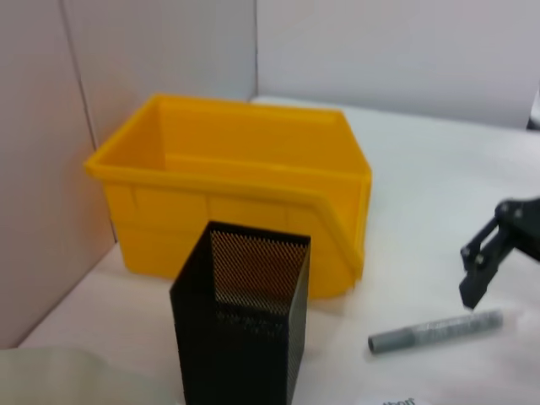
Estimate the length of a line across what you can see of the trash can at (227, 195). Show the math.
Physical size ≈ 23.0 cm
Edges: (102, 185), (368, 208)
Size in pixels = √((368 - 102)² + (208 - 185)²) = 267 px
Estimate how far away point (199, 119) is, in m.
0.500
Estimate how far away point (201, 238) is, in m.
0.339
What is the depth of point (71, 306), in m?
0.446
